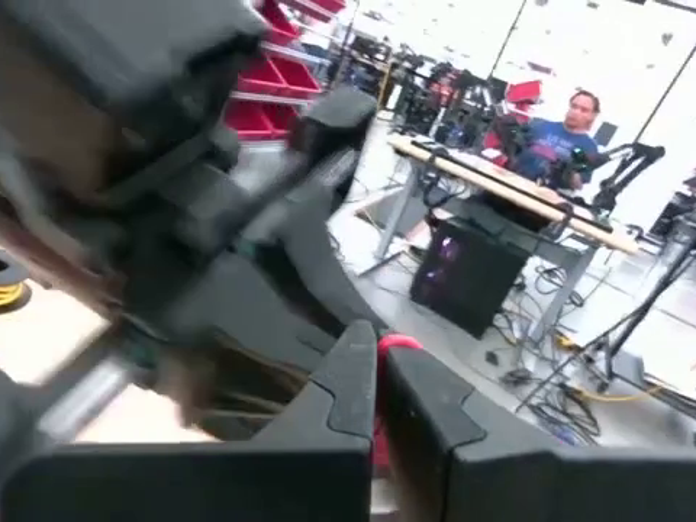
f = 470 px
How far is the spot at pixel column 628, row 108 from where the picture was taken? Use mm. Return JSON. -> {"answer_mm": 3843}
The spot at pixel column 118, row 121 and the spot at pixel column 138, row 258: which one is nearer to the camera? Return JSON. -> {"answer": "spot at pixel column 118, row 121"}
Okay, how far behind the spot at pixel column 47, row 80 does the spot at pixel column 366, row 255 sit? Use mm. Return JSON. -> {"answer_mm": 2989}
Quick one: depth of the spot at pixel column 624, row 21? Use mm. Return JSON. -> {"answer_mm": 3808}
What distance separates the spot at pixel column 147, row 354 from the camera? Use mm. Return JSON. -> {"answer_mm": 121}
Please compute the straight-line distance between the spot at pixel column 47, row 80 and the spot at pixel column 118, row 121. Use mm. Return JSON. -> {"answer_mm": 18}
